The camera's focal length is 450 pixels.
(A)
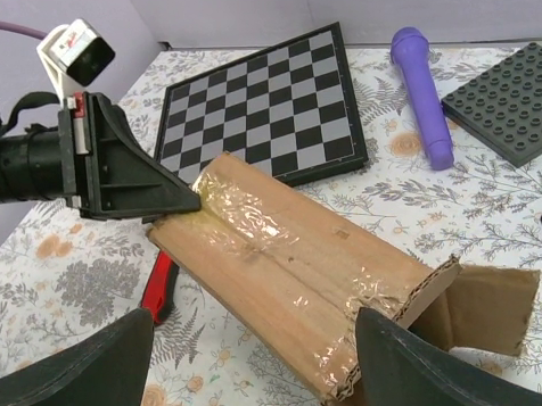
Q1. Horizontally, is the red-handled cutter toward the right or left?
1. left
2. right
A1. 1

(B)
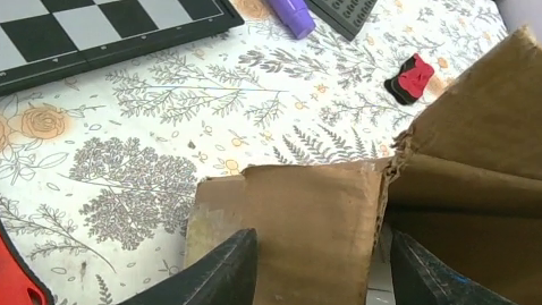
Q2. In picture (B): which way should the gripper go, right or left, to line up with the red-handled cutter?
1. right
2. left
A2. 2

